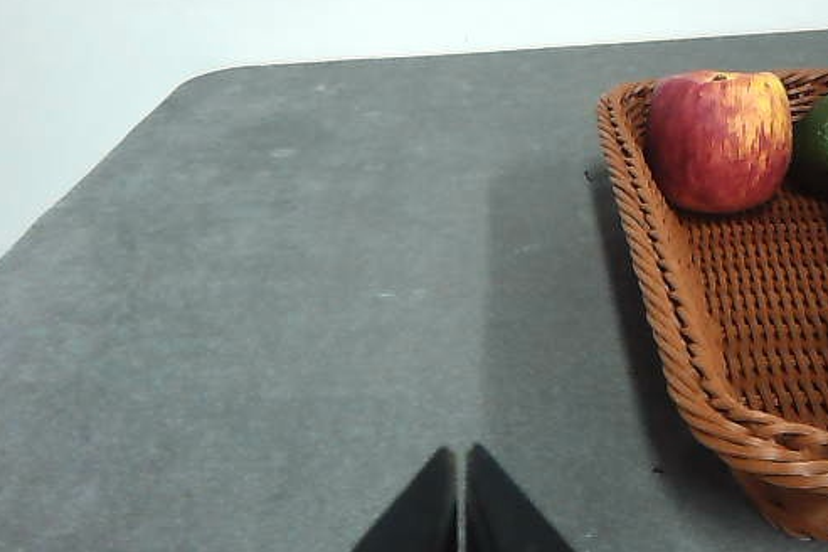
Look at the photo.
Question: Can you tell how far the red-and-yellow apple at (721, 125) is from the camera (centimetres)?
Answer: Approximately 35.9 cm.

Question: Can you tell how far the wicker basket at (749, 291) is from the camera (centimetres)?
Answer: Approximately 33.9 cm.

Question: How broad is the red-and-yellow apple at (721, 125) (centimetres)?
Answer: roughly 6.7 cm

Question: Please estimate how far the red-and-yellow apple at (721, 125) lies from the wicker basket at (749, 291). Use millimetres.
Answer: Just about 81 mm.

